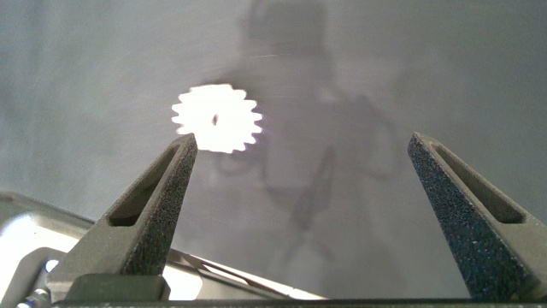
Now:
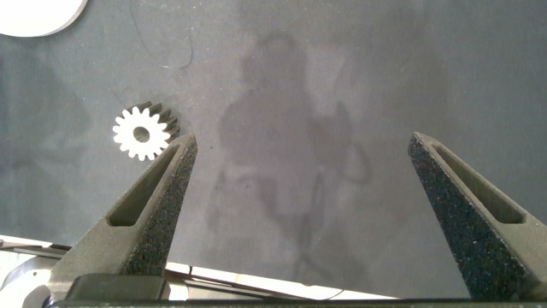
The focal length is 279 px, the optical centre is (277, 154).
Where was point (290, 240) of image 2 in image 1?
[335, 260]
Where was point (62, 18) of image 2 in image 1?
out of view
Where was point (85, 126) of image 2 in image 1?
[135, 89]
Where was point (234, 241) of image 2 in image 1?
[274, 250]
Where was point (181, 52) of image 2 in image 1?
[283, 25]
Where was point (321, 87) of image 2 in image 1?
[436, 107]
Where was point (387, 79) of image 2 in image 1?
[514, 115]
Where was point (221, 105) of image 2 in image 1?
[311, 102]
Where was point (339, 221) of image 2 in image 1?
[396, 252]
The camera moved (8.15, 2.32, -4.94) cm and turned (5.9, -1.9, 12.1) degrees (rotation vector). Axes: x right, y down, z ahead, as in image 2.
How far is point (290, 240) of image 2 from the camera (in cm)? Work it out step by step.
In image 1: (335, 260)
Lens distortion: small
Corrected for the turn = (335, 260) rotated by (-5.9, 1.9, -12.1) degrees = (373, 279)
Parallax in x = 373 − 290 = 83 px
Pixels from centre = 373 − 277 = 96 px
Depth = (focal length × move right − pixels from centre × move ahead) ÷ parallax = (279 × 8.15 − 96 × (-4.94)) ÷ 83 = (2273.85 − (-474.24)) ÷ 83 = 2748.09 ÷ 83 = 33.1 cm
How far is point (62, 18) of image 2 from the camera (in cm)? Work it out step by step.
In image 1: out of view, so can't triangulate
Estimated depth ≈ 23.4 cm
